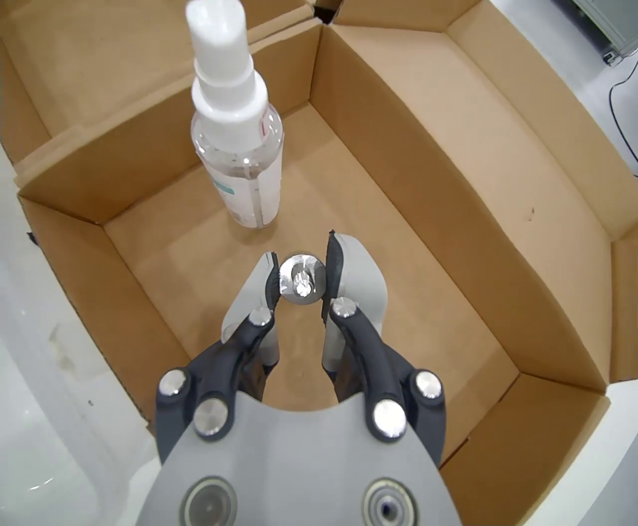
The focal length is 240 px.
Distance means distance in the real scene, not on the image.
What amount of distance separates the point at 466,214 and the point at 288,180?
0.14 m

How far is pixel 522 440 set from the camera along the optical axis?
14.8 centimetres

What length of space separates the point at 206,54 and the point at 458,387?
25.4 cm

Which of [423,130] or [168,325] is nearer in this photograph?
[423,130]

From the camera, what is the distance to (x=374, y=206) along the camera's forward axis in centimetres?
20.2

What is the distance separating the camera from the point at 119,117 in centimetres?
12.7

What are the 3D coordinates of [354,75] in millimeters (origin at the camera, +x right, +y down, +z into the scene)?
(32, -121, 160)

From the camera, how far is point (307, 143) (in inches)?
8.07

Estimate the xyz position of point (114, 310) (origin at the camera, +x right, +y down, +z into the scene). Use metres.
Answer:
(-0.108, 0.033, 0.130)

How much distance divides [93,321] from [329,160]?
191 millimetres

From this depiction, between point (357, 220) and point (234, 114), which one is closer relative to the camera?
point (234, 114)

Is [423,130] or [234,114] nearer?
[234,114]

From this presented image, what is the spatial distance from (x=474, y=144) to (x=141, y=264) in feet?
0.84

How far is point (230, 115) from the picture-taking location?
0.259 ft

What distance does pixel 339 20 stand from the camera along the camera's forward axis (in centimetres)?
15.2

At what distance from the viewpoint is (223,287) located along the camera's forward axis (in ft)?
0.58

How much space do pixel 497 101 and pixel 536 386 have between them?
0.27 m

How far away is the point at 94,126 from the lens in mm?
125

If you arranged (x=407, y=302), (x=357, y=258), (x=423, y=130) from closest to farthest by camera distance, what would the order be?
(x=357, y=258) < (x=423, y=130) < (x=407, y=302)

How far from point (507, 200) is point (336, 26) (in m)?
0.16

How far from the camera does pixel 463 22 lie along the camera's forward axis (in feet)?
0.78

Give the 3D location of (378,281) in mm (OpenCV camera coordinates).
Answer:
(29, 12, 100)

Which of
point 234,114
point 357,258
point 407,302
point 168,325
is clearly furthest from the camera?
point 407,302
